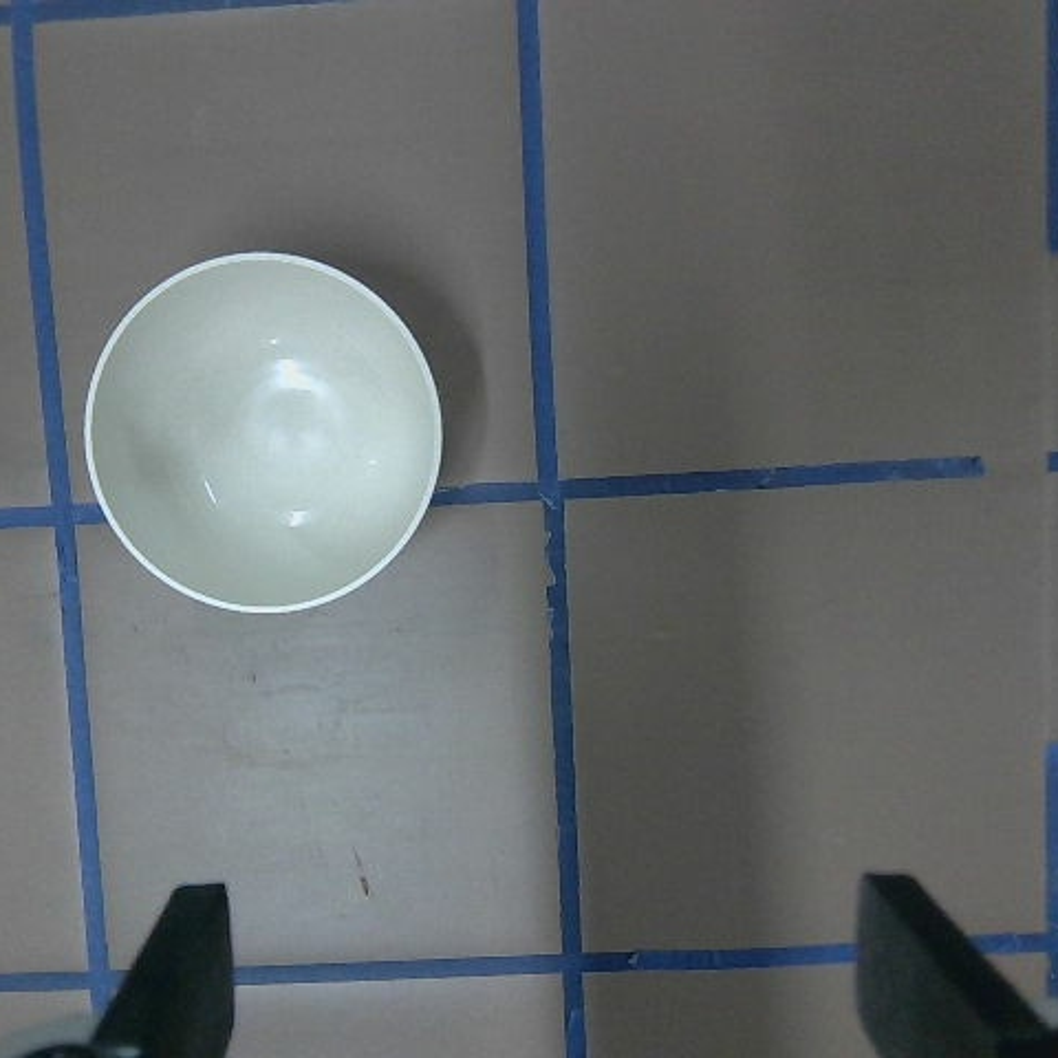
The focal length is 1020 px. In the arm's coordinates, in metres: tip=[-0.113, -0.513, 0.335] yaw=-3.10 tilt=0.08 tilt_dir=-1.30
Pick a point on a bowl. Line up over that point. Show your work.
Bowl: pixel (263, 417)
Going straight down, the gripper lands at: (501, 623)
Gap right in the image ≈ -0.113 m
Gap up in the image ≈ 0.102 m
Image right, in the arm's axes = (cos(yaw), sin(yaw)) = (cos(-3.10), sin(-3.10)) = (-0.999, -0.042)
Image up, in the arm's axes = (-sin(yaw), cos(yaw)) = (0.042, -0.999)
Move = gap right · image right + gap up · image up = -0.113 · (-0.999, -0.042) + 0.102 · (0.042, -0.999) = (0.117, -0.097) m
Target = tip + move = (-0.113, -0.513) + (0.117, -0.097) = (0.004, -0.610) m
Length of the move = √(0.117² + (-0.097)²) = 0.152 m
Lined up before moving (within 0.02 m)? 0.152 ≥ 0.02, so no
